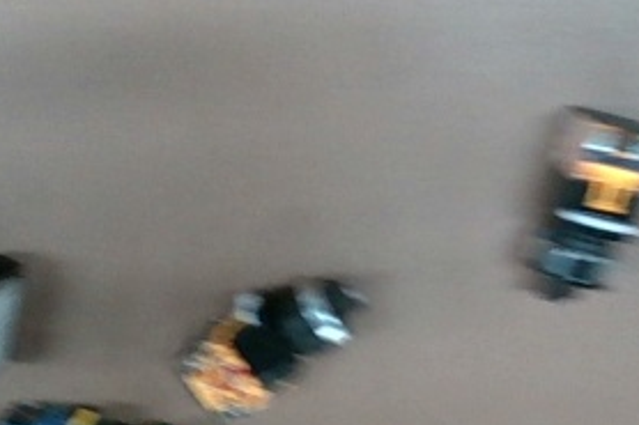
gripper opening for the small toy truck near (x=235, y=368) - 40 mm
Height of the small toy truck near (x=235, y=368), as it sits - 26 mm
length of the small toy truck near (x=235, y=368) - 76 mm
